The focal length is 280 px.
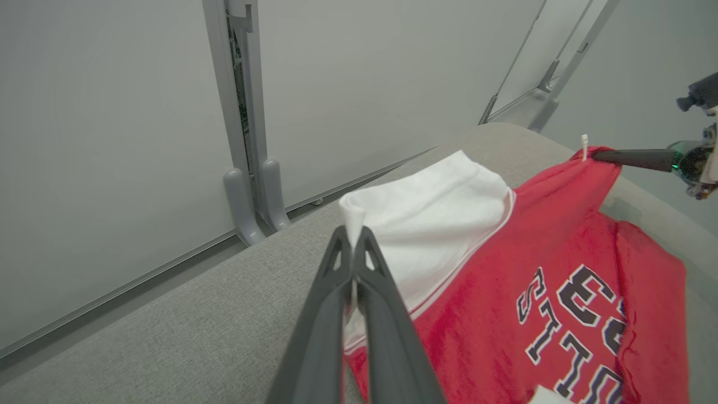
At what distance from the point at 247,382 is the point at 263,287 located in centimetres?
8.0

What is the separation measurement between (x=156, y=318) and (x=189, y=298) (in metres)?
0.027

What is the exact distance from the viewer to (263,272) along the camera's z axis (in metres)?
0.264

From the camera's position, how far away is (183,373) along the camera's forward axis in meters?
0.193

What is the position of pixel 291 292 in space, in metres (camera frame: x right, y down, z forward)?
(-0.062, 0.072, 0.250)

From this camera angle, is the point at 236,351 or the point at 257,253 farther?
the point at 257,253

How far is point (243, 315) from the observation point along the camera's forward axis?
0.757ft

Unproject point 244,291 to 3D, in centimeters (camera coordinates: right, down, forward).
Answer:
(-10.5, 7.1, 24.8)

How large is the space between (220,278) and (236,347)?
70 millimetres

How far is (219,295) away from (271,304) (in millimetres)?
48

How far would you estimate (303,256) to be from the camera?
0.926 ft

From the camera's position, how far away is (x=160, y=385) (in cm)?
18.5

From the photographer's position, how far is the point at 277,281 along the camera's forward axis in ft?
0.844

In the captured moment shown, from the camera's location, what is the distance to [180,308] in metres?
0.229

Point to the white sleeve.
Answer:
(427, 213)

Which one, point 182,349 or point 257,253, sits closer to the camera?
point 182,349

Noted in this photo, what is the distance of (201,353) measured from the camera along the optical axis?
204 mm
